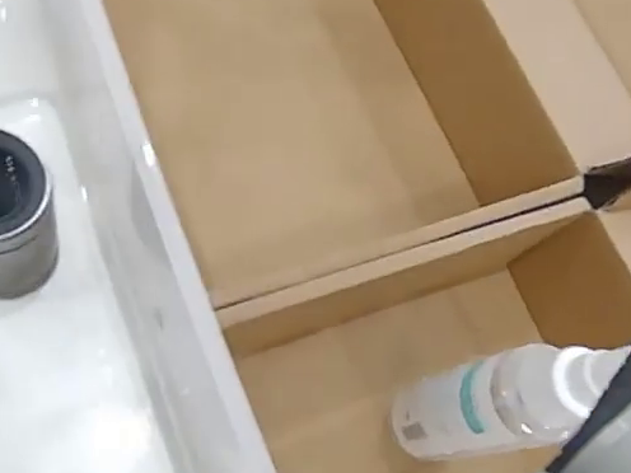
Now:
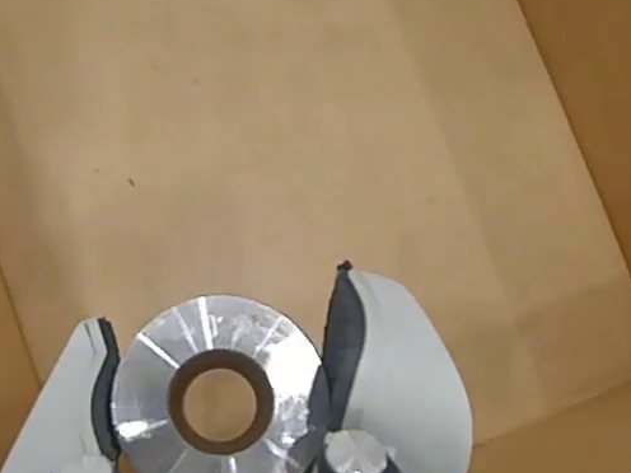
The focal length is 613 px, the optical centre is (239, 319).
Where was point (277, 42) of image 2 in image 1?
[267, 48]
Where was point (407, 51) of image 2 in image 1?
[338, 60]
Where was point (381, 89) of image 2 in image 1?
[325, 77]
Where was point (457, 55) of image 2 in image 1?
[365, 64]
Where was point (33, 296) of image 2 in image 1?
hidden
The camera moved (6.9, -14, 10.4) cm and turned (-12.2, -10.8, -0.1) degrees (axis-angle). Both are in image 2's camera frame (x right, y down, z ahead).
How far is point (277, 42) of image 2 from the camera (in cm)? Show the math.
Match in image 1: (267, 48)
Lens distortion: small
Without the rotation = (267, 48) rotated by (12.2, 10.8, 0.1) degrees = (398, -139)
Parallax in y = -139 - 42 = -181 px
Pixels from centre = -139 - 319 = -458 px
Depth = (focal length * move down - pixels from centre * move ahead) / parallax = (613 * (-14) - (-458) * 10.4) / (-181) = (-8582 - (-4763.2)) / (-181) = -3818.8 / (-181) = 21.1 cm
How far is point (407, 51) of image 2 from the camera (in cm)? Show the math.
Match in image 1: (338, 60)
Lens distortion: small
Without the rotation = (338, 60) rotated by (12.2, 10.8, 0.1) degrees = (485, -132)
Parallax in y = -132 - 51 = -183 px
Pixels from centre = -132 - 319 = -451 px
Depth = (focal length * move down - pixels from centre * move ahead) / parallax = (613 * (-14) - (-451) * 10.4) / (-183) = (-8582 - (-4690.4)) / (-183) = -3891.6 / (-183) = 21.3 cm
